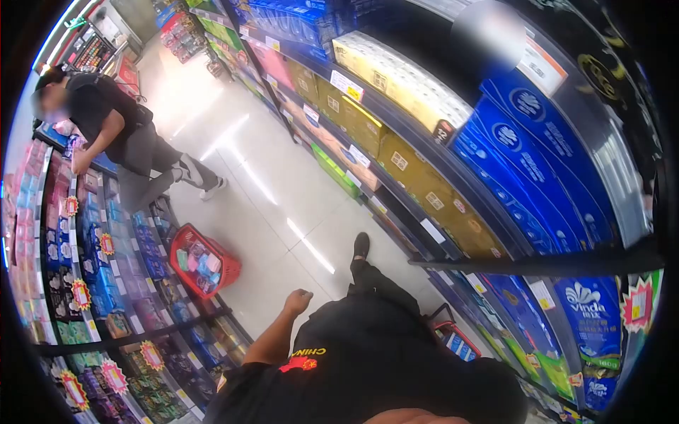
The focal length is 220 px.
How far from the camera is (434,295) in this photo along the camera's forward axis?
131.9cm

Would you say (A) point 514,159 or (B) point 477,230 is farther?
(B) point 477,230

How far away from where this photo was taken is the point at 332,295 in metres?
1.24

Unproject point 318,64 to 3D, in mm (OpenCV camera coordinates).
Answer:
(-46, -350, 442)

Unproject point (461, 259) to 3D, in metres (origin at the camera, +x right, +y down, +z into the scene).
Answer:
(0.407, 0.165, 0.620)

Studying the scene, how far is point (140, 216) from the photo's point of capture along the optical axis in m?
1.07

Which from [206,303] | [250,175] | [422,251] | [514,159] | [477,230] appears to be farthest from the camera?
[250,175]

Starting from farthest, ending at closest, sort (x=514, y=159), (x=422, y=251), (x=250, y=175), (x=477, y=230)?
(x=250, y=175)
(x=422, y=251)
(x=477, y=230)
(x=514, y=159)

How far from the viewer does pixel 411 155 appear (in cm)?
52.3

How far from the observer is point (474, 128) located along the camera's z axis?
288 mm

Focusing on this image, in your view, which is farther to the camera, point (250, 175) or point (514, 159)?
point (250, 175)

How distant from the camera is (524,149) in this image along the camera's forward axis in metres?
0.22

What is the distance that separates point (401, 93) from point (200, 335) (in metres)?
1.44

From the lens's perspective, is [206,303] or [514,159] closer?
[514,159]

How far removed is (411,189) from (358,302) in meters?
0.35

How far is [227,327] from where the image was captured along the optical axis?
1.25 m

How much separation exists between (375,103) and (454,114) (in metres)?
0.17

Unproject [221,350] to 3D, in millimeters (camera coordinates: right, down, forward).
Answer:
(-704, 860, 986)

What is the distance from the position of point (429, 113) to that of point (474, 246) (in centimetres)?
39.3

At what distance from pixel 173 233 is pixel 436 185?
1.71 m

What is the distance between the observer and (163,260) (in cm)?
108.1

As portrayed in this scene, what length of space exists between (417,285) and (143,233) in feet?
6.42

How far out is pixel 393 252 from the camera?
1346 millimetres
